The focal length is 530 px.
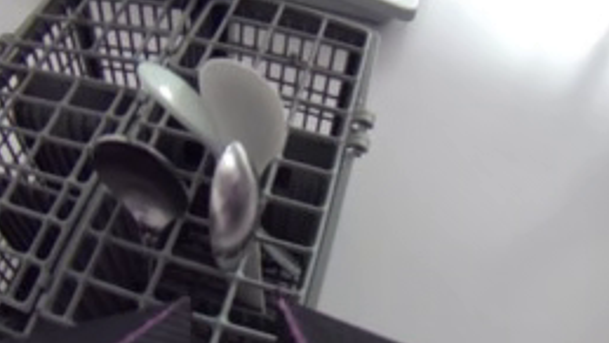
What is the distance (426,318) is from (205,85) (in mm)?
191

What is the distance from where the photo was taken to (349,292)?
0.907 ft

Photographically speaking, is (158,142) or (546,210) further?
(546,210)

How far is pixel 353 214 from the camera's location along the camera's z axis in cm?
30.4

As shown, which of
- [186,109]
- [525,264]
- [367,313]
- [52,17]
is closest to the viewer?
[186,109]

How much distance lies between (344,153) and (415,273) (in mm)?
135

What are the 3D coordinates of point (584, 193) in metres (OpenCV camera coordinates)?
(0.195, 0.015, 0.334)

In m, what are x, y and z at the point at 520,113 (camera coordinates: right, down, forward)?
(0.160, -0.042, 0.370)

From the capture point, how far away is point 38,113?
0.17 m

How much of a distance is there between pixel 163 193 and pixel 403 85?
260 mm

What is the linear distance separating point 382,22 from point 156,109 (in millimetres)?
275

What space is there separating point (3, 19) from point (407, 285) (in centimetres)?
36.7

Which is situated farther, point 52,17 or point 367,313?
point 367,313

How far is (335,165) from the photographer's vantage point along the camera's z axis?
0.571ft

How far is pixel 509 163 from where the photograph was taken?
1.119 feet

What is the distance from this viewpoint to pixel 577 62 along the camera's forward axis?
16.46 inches

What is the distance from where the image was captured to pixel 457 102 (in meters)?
0.37

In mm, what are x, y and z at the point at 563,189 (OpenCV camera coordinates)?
(177, 12, 335)

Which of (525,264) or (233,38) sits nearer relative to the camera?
(233,38)

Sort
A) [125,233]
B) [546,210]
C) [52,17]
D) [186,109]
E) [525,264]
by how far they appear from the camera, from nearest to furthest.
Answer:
1. [186,109]
2. [125,233]
3. [52,17]
4. [525,264]
5. [546,210]

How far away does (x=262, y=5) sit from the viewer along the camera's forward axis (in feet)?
0.70

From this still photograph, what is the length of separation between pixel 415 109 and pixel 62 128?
247mm

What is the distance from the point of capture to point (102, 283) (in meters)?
0.14
